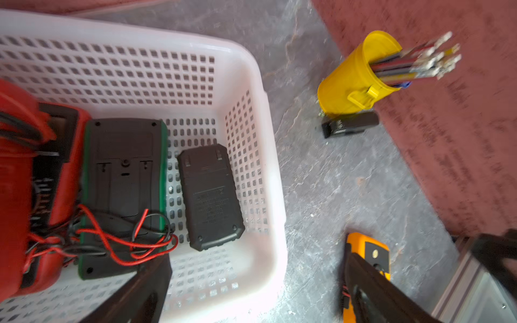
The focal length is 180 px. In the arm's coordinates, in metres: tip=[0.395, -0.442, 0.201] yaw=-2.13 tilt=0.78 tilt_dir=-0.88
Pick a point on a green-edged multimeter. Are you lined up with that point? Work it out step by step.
Green-edged multimeter: pixel (122, 173)
Spot straight below the gripper: (225, 235)
Gap right in the picture ≈ -0.119 m
Gap up in the picture ≈ 0.066 m
Picture right, in the arm's axes = (cos(yaw), sin(yaw)) = (cos(-2.13), sin(-2.13)) = (-0.531, -0.848)
Picture up, in the arm's axes = (-sin(yaw), cos(yaw)) = (0.848, -0.531)
Move = gap right × picture right + gap up × picture up = -0.119 × (-0.531, -0.848) + 0.066 × (0.848, -0.531) = (0.119, 0.066) m
Target = tip + move = (0.395, -0.442) + (0.119, 0.066) = (0.514, -0.376) m
Distance to move = √(0.119² + 0.066²) = 0.136 m
Lined up (within 0.02 m)? 0.136 ≥ 0.02, so no
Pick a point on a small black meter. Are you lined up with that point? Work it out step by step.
Small black meter: pixel (209, 195)
Spot straight below the gripper: (225, 235)
Gap right in the picture ≈ -0.020 m
Gap up in the picture ≈ 0.043 m
Picture right, in the arm's axes = (cos(yaw), sin(yaw)) = (cos(-2.13), sin(-2.13)) = (-0.531, -0.848)
Picture up, in the arm's axes = (-sin(yaw), cos(yaw)) = (0.848, -0.531)
Move = gap right × picture right + gap up × picture up = -0.020 × (-0.531, -0.848) + 0.043 × (0.848, -0.531) = (0.047, -0.006) m
Target = tip + move = (0.395, -0.442) + (0.047, -0.006) = (0.442, -0.448) m
Distance to move = √(0.047² + (-0.006)²) = 0.047 m
Lined up (within 0.02 m)? 0.047 ≥ 0.02, so no
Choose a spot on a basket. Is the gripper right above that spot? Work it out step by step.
Basket: pixel (139, 36)
Spot straight below the gripper: (225, 235)
Gap right in the picture ≈ -0.101 m
Gap up in the picture ≈ 0.188 m
Picture right, in the arm's axes = (cos(yaw), sin(yaw)) = (cos(-2.13), sin(-2.13)) = (-0.531, -0.848)
Picture up, in the arm's axes = (-sin(yaw), cos(yaw)) = (0.848, -0.531)
Move = gap right × picture right + gap up × picture up = -0.101 × (-0.531, -0.848) + 0.188 × (0.848, -0.531) = (0.213, -0.014) m
Target = tip + move = (0.395, -0.442) + (0.213, -0.014) = (0.608, -0.456) m
Distance to move = √(0.213² + (-0.014)²) = 0.213 m
Lined up (within 0.02 m)? 0.213 ≥ 0.02, so no
